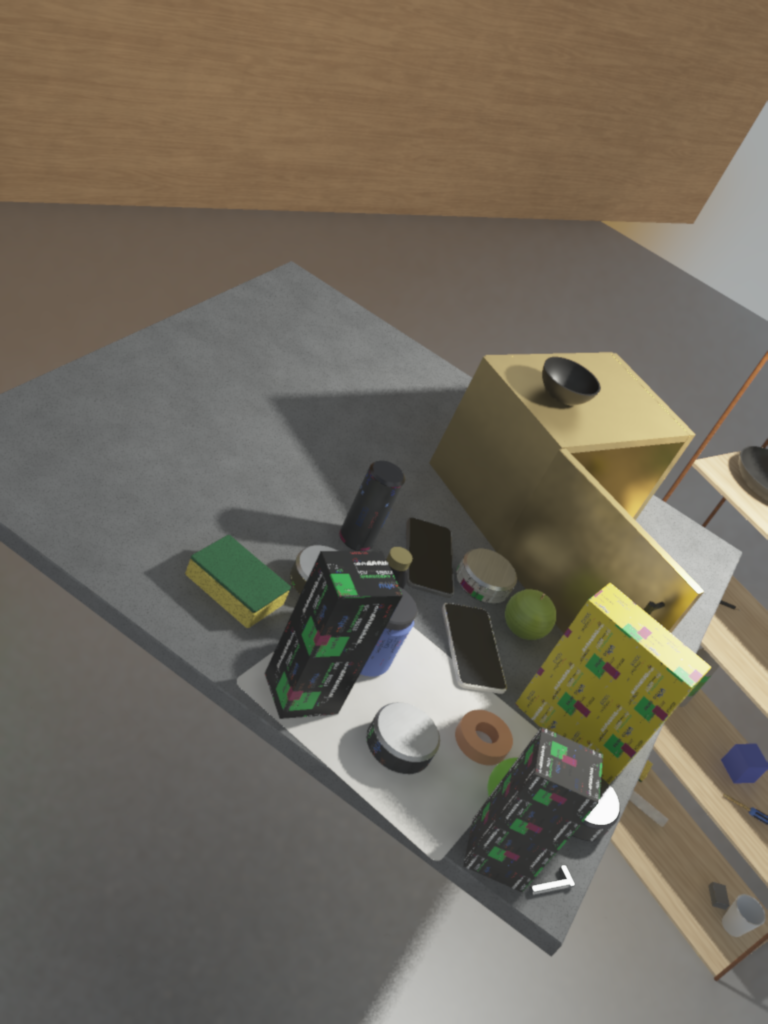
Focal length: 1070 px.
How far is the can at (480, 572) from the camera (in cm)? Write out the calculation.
Real size: about 8.3 cm
Edge pixels: (461, 561), (511, 590)
Size in the image = sqrt((511 - 461)^2 + (590 - 561)^2) = 58 px
Depth = focal length * real size / size in the image = 1070 * 8.3 / 58 = 153.1 cm
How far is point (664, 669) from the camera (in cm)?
125.8
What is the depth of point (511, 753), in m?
1.353
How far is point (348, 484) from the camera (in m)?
1.638
